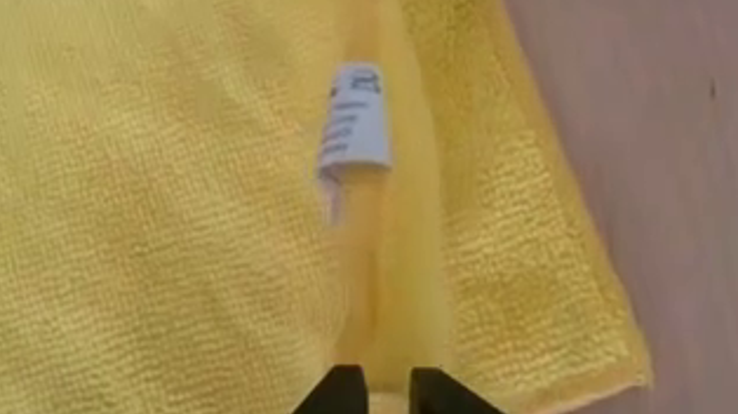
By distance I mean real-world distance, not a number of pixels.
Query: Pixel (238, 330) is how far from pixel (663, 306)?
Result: As the crow flies, pixel (663, 306) to pixel (238, 330) is 8.2 centimetres.
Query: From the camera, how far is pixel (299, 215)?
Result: Pixel (299, 215) appears at a camera distance of 15.5 centimetres.
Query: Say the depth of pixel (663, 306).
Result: The depth of pixel (663, 306) is 14.9 centimetres.
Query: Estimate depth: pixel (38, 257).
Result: Pixel (38, 257) lies at roughly 15.4 centimetres from the camera.
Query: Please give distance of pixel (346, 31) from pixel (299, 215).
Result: In the real scene, pixel (346, 31) and pixel (299, 215) are separated by 4.2 centimetres, point to point.
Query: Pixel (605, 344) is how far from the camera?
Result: Pixel (605, 344) lies at roughly 14.4 centimetres from the camera.
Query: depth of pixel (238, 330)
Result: Pixel (238, 330) appears at a camera distance of 14.6 centimetres.
